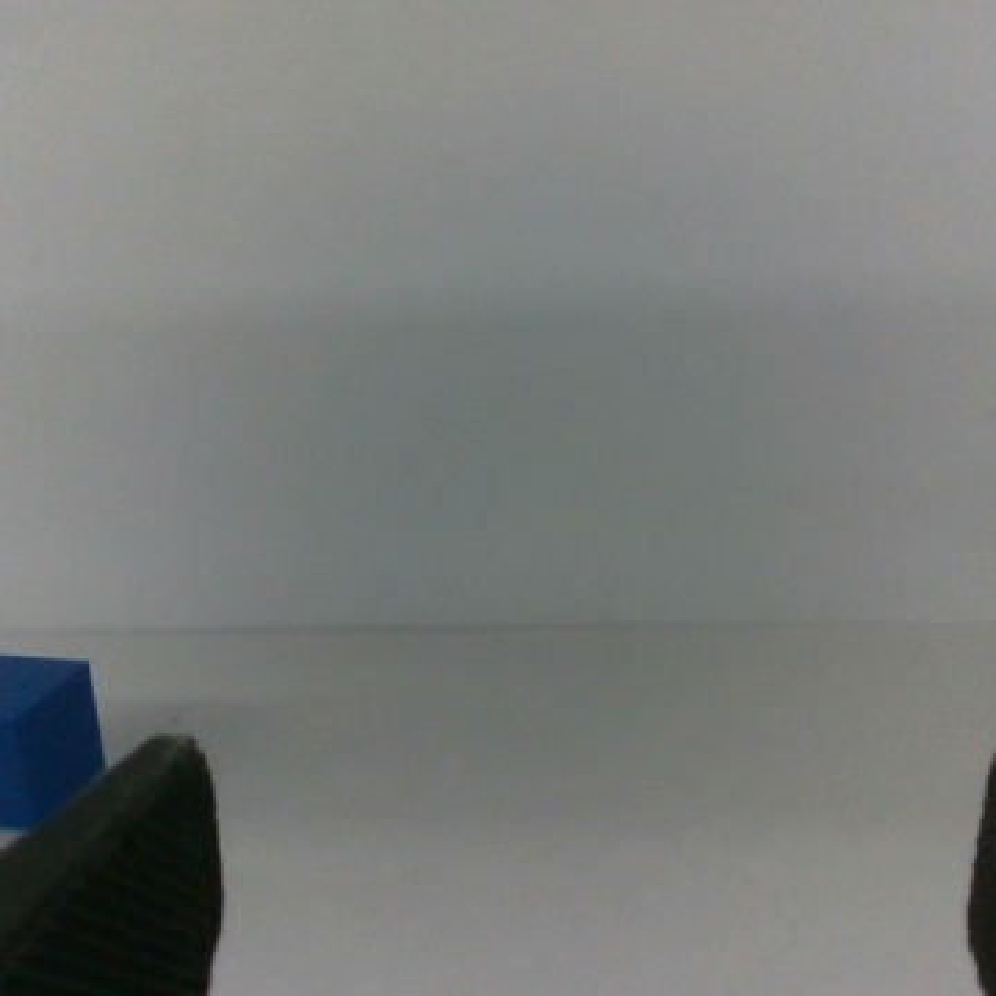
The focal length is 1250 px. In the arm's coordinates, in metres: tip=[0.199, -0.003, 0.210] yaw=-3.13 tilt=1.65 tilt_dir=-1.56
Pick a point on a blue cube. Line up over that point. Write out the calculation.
Blue cube: at (9, 740)
Spot straight below the gripper: below the picture
Gap right in the picture ~ -0.215 m
Gap up in the picture ~ 0.331 m
Picture right, in the arm's axes = (cos(yaw), sin(yaw)) = (cos(-3.13), sin(-3.13)) = (-1.000, -0.012)
Picture up, in the arm's axes = (-sin(yaw), cos(yaw)) = (0.012, -1.000)
Move = gap right * picture right + gap up * picture up = -0.215 * (-1.000, -0.012) + 0.331 * (0.012, -1.000) = (0.219, -0.328) m
Goal = tip + move = (0.199, -0.003) + (0.219, -0.328) = (0.418, -0.331) m
Distance to move = sqrt(0.219**2 + (-0.328)**2) = 0.394 m
Lined up before the move (within 0.02 m)? 0.394 >= 0.02, so no
